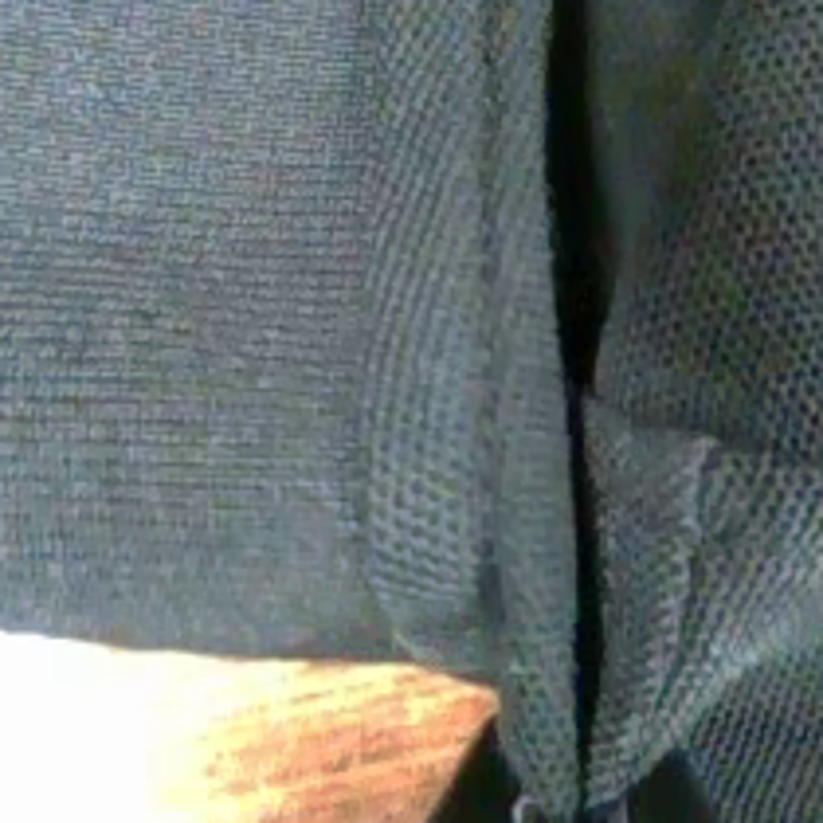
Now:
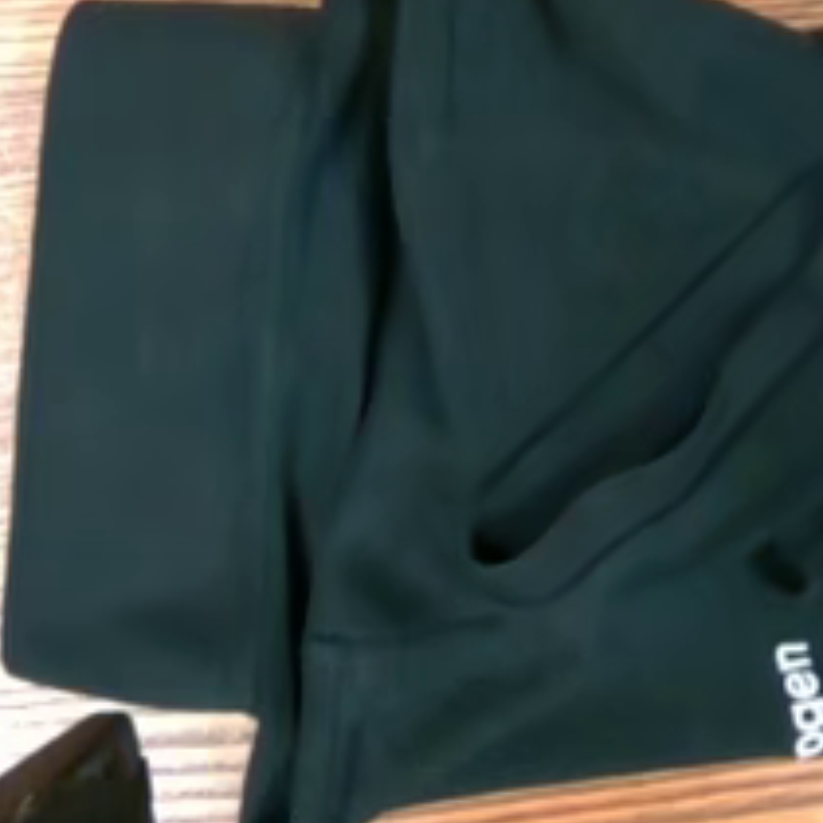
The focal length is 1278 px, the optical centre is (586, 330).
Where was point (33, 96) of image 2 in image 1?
out of view
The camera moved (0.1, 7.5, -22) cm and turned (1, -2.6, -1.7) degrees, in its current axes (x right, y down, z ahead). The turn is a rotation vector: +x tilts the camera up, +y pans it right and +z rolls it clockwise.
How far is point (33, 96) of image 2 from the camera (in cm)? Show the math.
Match in image 1: out of view, so can't triangulate
Estimated depth: about 30.0 cm
